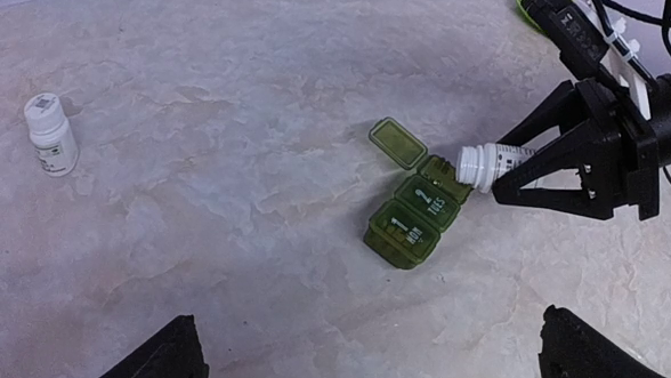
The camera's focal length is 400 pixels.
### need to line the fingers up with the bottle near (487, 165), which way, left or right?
Right.

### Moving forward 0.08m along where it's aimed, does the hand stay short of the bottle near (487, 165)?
Yes.

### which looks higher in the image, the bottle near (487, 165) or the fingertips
The bottle near (487, 165).

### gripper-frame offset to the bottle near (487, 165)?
Right: 0.077m, down: 0.037m, forward: 0.154m.

